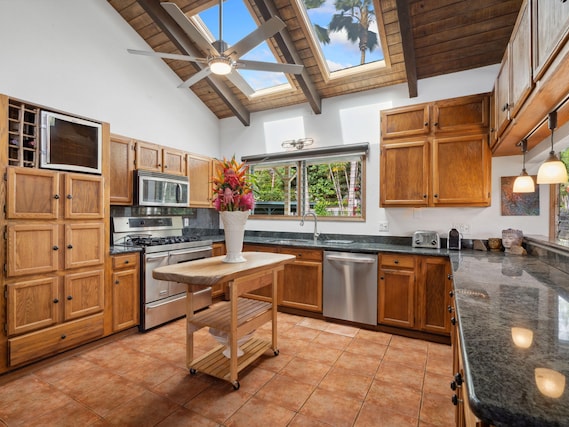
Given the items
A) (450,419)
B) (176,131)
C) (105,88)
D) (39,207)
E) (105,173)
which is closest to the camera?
(450,419)

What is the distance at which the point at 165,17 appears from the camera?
3.41 metres

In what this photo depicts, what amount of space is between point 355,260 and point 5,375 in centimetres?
324

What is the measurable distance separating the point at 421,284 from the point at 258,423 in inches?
82.4

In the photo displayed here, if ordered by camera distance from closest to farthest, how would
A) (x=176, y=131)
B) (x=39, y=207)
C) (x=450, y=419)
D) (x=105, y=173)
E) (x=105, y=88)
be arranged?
(x=450, y=419) → (x=39, y=207) → (x=105, y=173) → (x=105, y=88) → (x=176, y=131)

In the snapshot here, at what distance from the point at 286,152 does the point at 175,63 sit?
1995mm

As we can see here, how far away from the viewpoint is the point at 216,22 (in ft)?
11.7

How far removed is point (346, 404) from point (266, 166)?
3.53m

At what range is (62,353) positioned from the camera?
255 cm

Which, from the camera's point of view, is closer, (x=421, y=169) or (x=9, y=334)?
(x=9, y=334)

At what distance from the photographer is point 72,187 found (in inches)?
102

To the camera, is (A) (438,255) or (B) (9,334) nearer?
(B) (9,334)

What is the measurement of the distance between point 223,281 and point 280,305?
209 cm

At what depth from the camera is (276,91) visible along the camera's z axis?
14.3 ft

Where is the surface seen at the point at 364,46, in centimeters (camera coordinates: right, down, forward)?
(93, -195, 355)

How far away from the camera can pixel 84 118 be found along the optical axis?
8.93 ft

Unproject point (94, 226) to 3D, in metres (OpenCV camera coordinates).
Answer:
(-1.81, 0.12, 2.78)

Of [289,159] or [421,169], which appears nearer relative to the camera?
[421,169]

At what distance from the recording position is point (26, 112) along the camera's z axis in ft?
7.91

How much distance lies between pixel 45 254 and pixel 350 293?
9.79 ft

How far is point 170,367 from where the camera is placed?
2.48 m

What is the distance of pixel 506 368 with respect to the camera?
29.7 inches

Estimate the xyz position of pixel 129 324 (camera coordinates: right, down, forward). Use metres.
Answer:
(-1.63, 1.16, 3.07)
